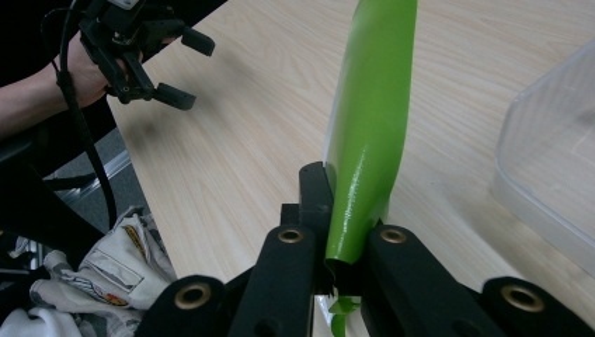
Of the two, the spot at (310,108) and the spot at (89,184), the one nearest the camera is the spot at (310,108).
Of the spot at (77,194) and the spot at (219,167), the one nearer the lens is the spot at (219,167).
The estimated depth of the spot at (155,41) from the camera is 35.7 centimeters.
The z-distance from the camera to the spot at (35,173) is 42.1 centimeters.
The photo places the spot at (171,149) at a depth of 39.9 centimeters.
